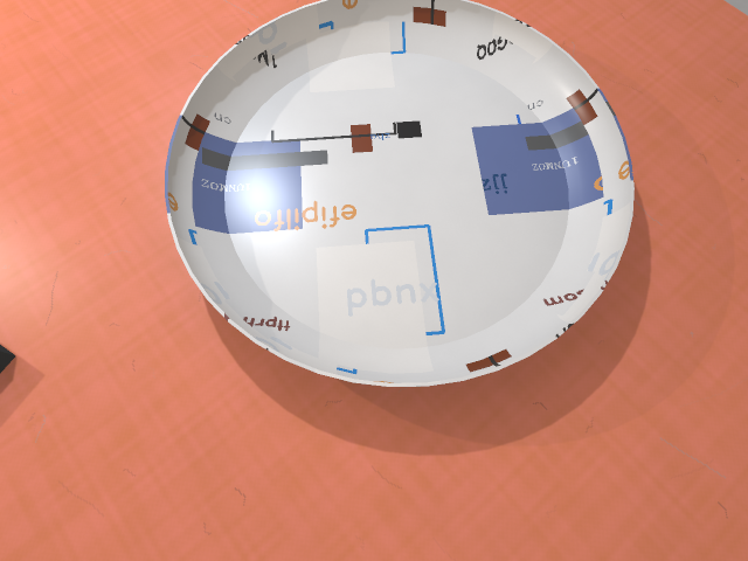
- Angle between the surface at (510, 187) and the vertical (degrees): 90
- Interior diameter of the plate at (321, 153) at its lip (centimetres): 23
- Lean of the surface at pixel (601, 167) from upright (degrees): 42
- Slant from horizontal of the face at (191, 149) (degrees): 55
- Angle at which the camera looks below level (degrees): 69
